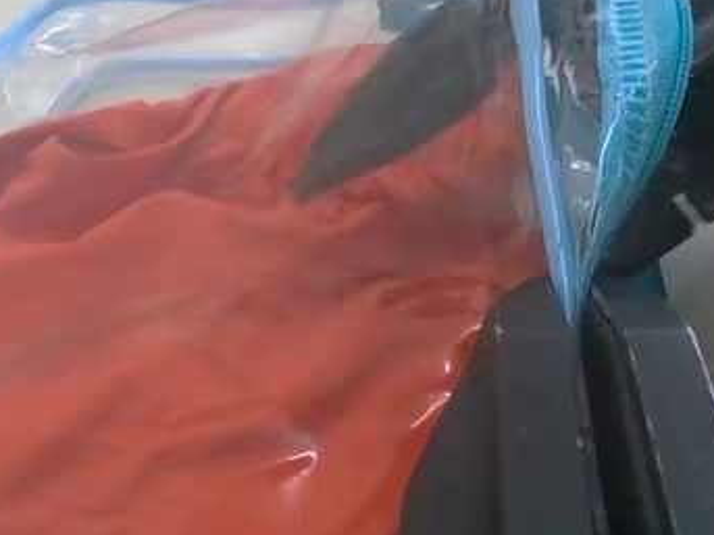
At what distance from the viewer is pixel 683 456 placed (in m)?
0.06

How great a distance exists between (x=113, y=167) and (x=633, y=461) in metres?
0.17

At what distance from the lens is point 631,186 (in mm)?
96

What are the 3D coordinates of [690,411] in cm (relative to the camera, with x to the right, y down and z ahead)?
(2.7, 1.2, 6.4)

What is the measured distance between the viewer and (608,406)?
0.07 m

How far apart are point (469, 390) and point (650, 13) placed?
0.06 m

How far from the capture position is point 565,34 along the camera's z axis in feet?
0.34

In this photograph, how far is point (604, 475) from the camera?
67 mm

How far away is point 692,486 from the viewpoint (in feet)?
0.19

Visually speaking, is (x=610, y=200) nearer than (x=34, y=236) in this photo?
Yes

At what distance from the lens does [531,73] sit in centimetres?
10.4

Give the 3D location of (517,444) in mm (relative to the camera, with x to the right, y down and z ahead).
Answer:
(12, 14, 63)

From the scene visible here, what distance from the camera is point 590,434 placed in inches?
2.55

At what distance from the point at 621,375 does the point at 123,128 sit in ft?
0.57

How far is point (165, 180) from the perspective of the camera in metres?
0.20

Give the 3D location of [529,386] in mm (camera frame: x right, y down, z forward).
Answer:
(14, 10, 68)
